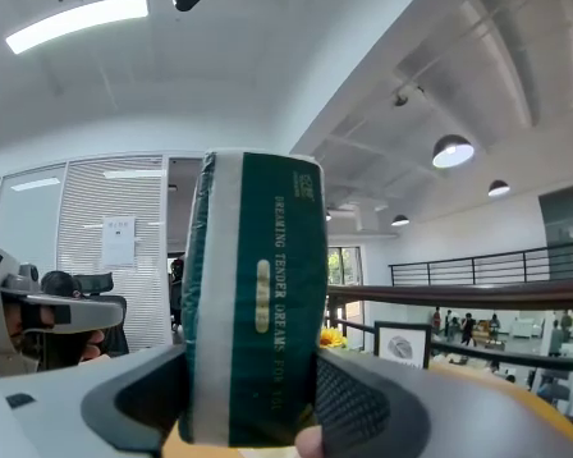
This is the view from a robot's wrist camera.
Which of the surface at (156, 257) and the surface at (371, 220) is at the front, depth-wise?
The surface at (156, 257).

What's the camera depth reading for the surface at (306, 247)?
0.10 meters.

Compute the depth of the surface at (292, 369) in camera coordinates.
0.08 meters.

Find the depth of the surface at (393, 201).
5.11 meters.

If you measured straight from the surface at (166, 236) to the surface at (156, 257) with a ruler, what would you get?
0.21 meters.

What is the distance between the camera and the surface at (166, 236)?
1.44 meters.

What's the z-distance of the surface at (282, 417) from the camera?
0.07 meters.

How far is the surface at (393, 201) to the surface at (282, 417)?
5.87 meters.

